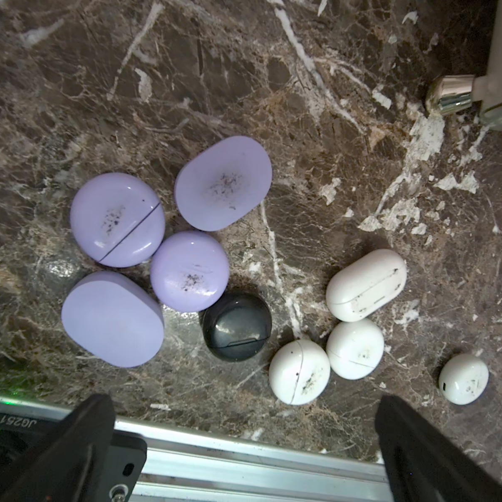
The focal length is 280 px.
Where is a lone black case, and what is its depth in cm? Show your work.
Position in the image: (236, 326)
Endpoints: (208, 348), (266, 303)
Size in the image = sqrt((266 - 208)^2 + (348 - 303)^2) = 73 px
Actual size ≈ 4.7 cm
Distance from the camera = focal length * actual size / size in the image = 280 * 4.7 / 73 = 18.0 cm
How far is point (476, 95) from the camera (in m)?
0.182
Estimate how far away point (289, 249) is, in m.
0.207
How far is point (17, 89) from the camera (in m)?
0.143
